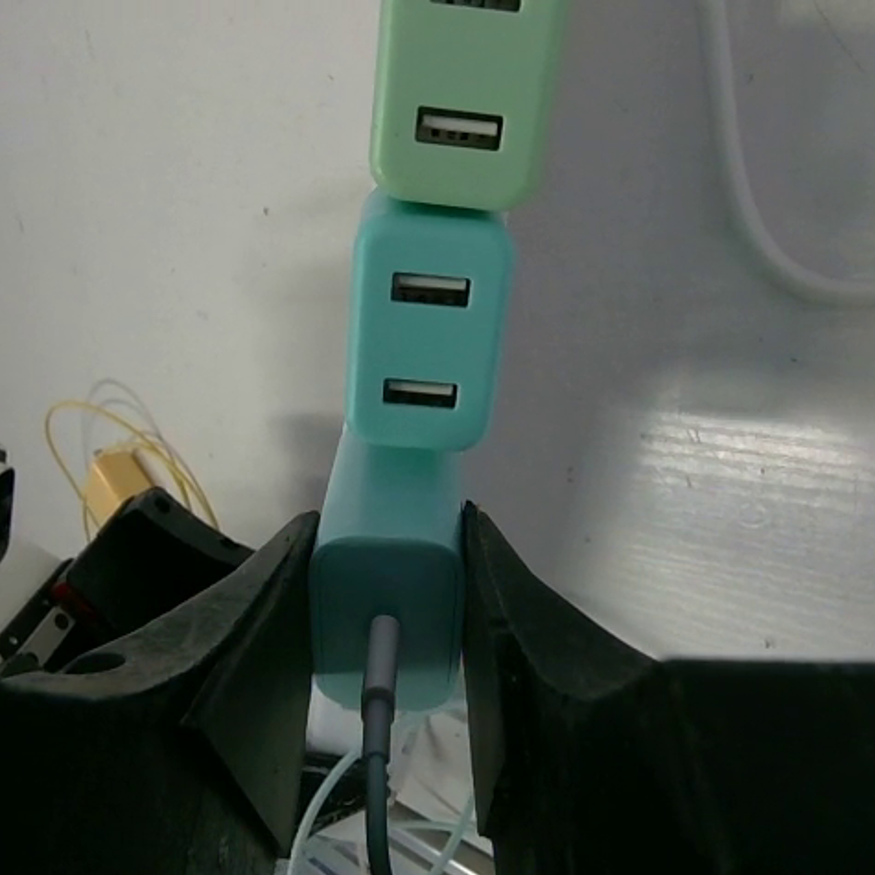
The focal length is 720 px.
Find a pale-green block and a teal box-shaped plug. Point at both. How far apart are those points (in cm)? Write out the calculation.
Pale-green block: at (465, 74), depth ≈ 9.1 cm
Teal box-shaped plug: at (389, 618), depth ≈ 8.9 cm
Difference across the image ≈ 6.9 cm
Depth difference = 9.1 - 8.9 = 0.2 cm
Total distance = √(difference across the image² + depth difference²) = √(6.9² + 0.2²) = 6.9 cm
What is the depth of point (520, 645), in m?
0.08
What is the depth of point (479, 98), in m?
0.09
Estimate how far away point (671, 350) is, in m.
0.20
